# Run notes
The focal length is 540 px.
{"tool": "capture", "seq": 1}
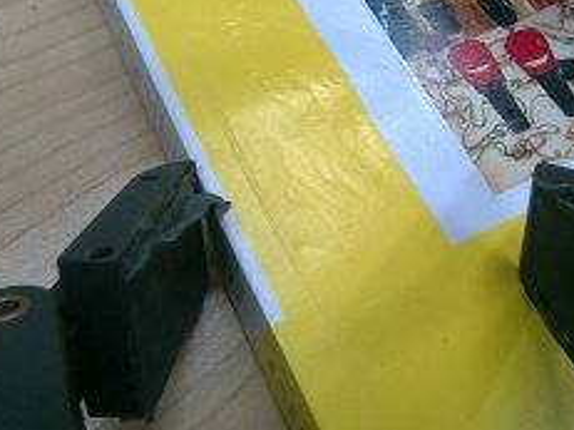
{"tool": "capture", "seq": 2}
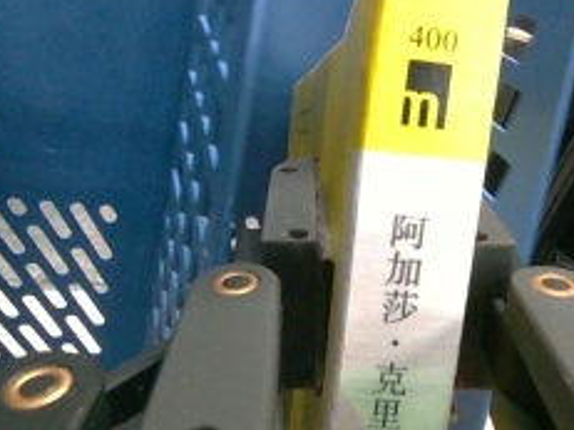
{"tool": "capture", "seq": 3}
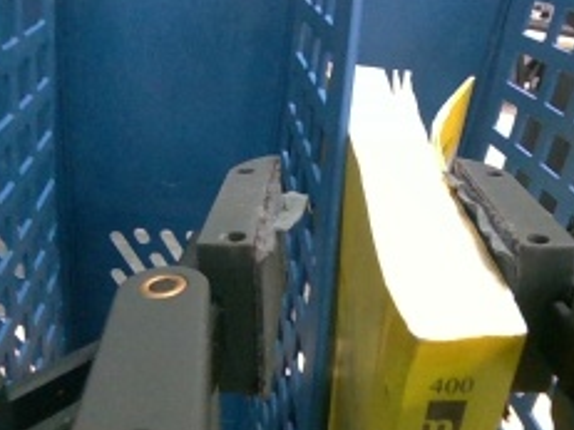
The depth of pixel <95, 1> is 18.9 centimetres.
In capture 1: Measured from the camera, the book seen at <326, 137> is 11.0 centimetres away.
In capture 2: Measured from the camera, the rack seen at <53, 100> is 19.3 centimetres away.
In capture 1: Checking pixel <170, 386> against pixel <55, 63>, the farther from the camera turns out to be pixel <55, 63>.
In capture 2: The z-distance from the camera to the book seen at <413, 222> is 7.3 centimetres.
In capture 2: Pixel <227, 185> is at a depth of 11.3 centimetres.
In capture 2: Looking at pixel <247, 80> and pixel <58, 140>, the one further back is pixel <58, 140>.
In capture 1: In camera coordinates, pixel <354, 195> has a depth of 10.5 centimetres.
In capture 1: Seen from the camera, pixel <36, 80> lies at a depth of 12.2 centimetres.
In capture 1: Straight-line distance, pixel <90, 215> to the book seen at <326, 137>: 4.9 centimetres.
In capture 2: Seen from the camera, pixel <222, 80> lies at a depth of 12.9 centimetres.
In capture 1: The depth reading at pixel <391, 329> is 9.4 centimetres.
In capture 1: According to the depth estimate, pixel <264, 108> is 11.1 centimetres from the camera.
